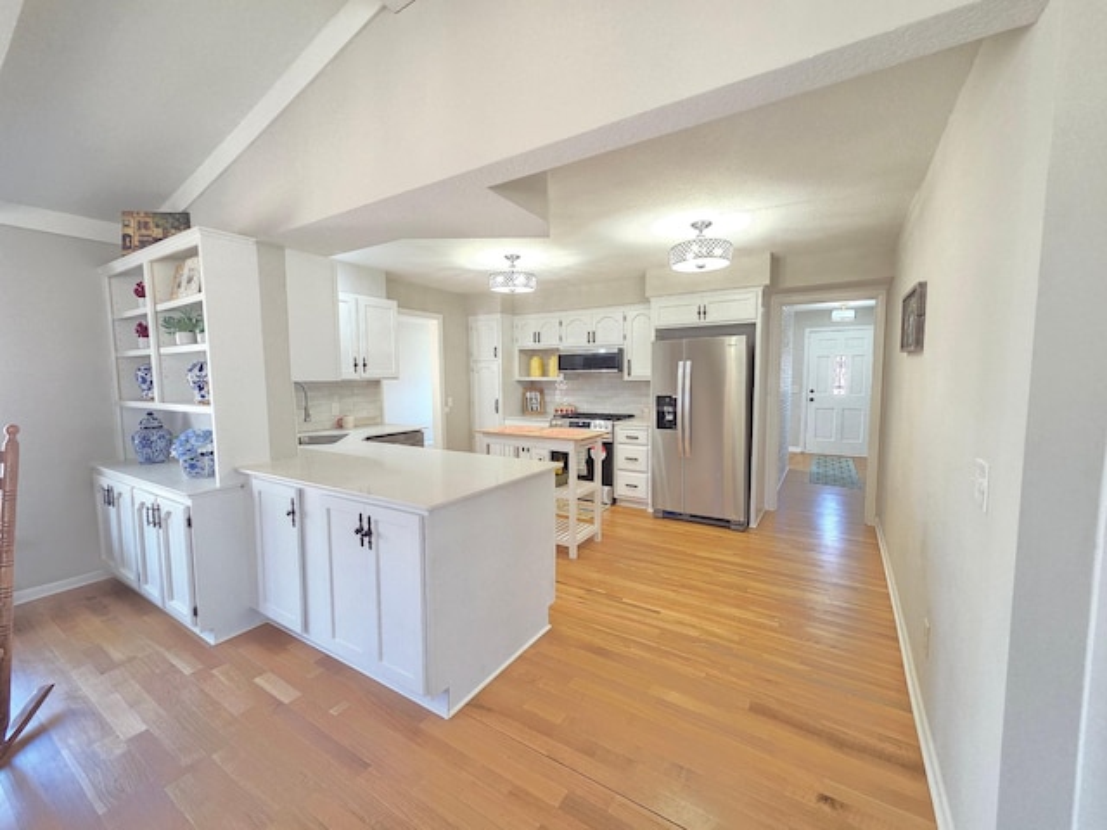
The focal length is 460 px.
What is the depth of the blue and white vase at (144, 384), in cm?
296.1
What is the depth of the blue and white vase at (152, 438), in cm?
291.2
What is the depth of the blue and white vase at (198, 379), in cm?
248.0
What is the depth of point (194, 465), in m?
2.508
